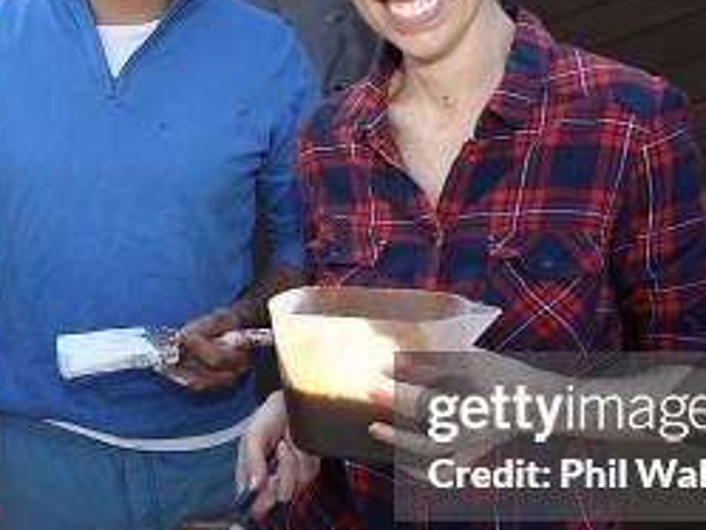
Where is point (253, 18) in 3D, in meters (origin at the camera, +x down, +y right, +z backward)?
(-0.54, -0.22, -2.41)

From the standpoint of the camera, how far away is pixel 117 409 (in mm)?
2305

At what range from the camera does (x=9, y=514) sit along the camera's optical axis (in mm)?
2449

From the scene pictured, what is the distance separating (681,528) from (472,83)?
2407 mm

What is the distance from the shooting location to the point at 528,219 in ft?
4.72

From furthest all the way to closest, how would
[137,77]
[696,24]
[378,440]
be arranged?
1. [696,24]
2. [137,77]
3. [378,440]

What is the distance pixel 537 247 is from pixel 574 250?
0.05 metres

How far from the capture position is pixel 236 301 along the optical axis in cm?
237

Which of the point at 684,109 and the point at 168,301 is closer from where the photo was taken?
the point at 684,109

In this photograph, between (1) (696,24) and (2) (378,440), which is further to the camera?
(1) (696,24)

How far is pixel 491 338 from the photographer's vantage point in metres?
1.43

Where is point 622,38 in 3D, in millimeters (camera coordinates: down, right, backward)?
(-671, 787, -3388)

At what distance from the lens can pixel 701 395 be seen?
4.78ft

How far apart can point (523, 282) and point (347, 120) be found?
1.26 ft

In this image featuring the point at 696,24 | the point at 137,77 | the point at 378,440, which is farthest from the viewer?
the point at 696,24

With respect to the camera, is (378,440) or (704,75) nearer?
(378,440)

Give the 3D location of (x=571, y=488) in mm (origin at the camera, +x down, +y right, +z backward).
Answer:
(276, 266, -1423)

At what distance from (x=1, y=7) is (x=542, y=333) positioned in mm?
1472

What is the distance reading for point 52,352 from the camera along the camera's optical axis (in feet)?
7.55

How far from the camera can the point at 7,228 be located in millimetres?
2276

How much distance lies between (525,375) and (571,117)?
351mm

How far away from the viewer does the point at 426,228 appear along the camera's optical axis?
59.2 inches

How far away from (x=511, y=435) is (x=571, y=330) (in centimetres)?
19
